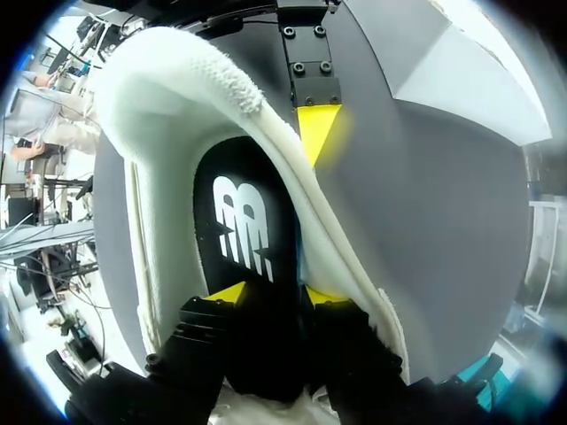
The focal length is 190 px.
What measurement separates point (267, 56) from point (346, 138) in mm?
110

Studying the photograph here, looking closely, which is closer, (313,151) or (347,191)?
(313,151)

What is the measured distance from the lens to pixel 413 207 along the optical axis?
116 millimetres

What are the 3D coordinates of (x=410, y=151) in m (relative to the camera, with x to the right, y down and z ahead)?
(0.104, -0.049, 0.113)

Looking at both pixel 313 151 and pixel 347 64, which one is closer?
pixel 313 151

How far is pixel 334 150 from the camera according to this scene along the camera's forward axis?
12.4 centimetres

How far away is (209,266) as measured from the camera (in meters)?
0.124

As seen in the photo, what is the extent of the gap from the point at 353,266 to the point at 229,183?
0.084m

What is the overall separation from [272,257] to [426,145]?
0.151m

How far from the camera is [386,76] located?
0.361 feet

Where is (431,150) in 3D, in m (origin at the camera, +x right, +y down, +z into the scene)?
(0.128, -0.054, 0.109)

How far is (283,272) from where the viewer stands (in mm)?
110

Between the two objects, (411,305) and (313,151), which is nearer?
(313,151)

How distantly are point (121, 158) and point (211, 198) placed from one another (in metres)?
0.163

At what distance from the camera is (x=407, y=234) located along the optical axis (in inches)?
4.62

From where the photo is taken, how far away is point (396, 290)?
0.394ft

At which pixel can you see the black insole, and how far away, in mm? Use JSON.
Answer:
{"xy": [244, 221], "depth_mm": 113}

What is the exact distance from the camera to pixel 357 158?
0.122 metres
